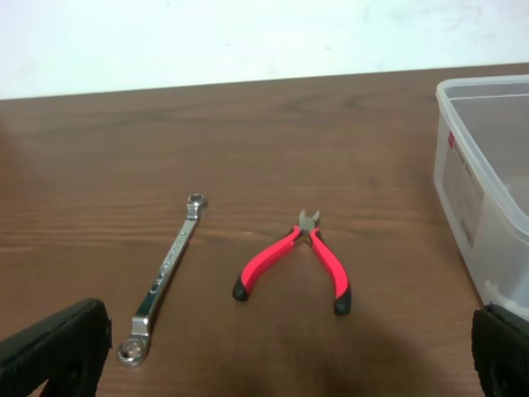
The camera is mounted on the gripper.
My fingers vs the red pliers: how far apart, left to right? Use centimetres. A rough figure will do. Answer in JSON. Use signs: + is right. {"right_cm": -2}
From the wrist cam's point of view, where is the wrench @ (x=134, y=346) relative to the gripper's aim, horizontally and vertically? Use centimetres. A rough figure will do. Answer in JSON. Positive means right and up. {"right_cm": -11, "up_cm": -14}
how far is the wrench in front of gripper along the direction its pointing
Use centimetres. A rough figure will do. Answer in JSON. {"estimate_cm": 11}
Suppose you drive the end effector forward by 30 centimetres. Would you still come up short of the red pliers? Answer in JSON. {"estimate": false}
